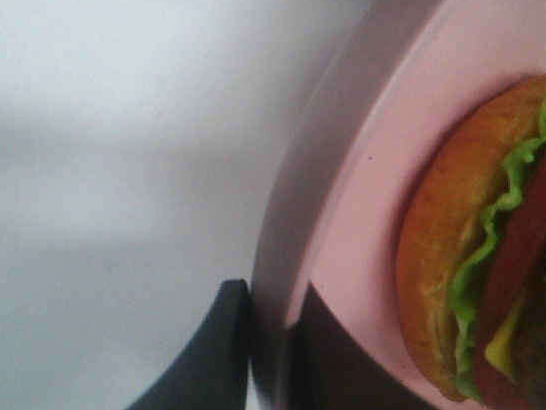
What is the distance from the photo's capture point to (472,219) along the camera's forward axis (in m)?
0.121

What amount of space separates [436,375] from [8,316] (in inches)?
5.36

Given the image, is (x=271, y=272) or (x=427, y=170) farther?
(x=427, y=170)

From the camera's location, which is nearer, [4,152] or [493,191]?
[493,191]

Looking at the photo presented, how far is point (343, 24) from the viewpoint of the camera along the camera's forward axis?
208 millimetres

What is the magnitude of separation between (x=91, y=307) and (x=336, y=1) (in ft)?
0.501

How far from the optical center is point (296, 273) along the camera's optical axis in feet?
0.268

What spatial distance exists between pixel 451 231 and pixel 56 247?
0.413 feet

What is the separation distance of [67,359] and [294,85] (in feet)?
0.450

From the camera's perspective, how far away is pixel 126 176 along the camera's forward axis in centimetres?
17.6

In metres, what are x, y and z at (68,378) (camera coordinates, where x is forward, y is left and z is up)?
(0.192, 0.077, -0.065)

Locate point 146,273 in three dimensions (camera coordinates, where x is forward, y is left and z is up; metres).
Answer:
(0.195, 0.049, -0.026)

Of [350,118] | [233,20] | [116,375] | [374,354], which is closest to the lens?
[350,118]

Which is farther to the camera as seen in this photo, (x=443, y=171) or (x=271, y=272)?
(x=443, y=171)

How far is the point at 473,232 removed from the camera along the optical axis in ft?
0.397

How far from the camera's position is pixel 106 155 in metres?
0.169

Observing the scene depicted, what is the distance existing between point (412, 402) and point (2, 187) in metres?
0.135

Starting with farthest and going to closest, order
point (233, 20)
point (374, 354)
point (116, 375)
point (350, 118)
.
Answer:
point (116, 375), point (233, 20), point (374, 354), point (350, 118)

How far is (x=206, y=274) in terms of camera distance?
213mm

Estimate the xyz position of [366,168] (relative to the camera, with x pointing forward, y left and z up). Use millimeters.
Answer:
(119, -22, 9)

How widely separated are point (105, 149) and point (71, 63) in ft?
0.099

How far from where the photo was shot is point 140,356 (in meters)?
0.208

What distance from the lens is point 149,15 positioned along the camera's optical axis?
161 millimetres
